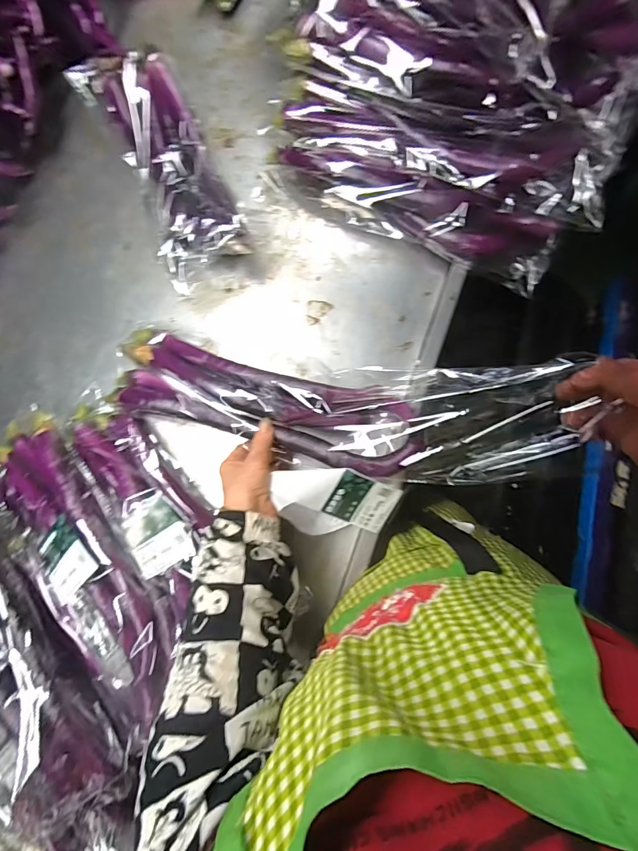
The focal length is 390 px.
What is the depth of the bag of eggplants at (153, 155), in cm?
53.4
